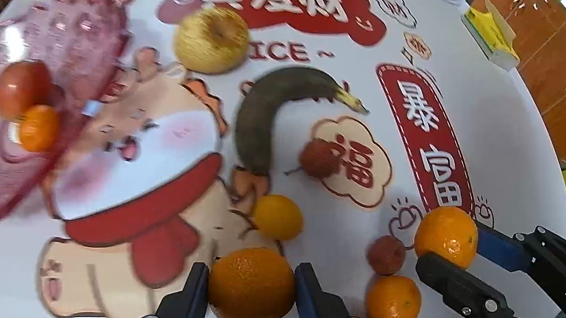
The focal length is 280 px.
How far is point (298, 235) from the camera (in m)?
0.21
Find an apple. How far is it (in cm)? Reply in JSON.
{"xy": [23, 88], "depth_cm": 17.7}
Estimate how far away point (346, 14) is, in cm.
31.6
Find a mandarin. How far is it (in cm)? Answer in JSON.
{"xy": [39, 127], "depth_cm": 18.4}
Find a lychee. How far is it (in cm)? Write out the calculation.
Location: (317, 159)
Edges: (300, 153), (340, 164)
Apparent size = sqrt((340 - 300)^2 + (164 - 153)^2) = 41 px
True size: about 3.3 cm
Depth = focal length * true size / apparent size = 280 * 3.3 / 41 = 22.5 cm
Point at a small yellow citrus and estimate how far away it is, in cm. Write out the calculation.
Location: (278, 217)
Edges: (252, 210), (303, 225)
Apparent size = sqrt((303 - 252)^2 + (225 - 210)^2) = 53 px
True size: about 3.8 cm
Depth = focal length * true size / apparent size = 280 * 3.8 / 53 = 20.1 cm
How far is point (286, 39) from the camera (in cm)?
28.2
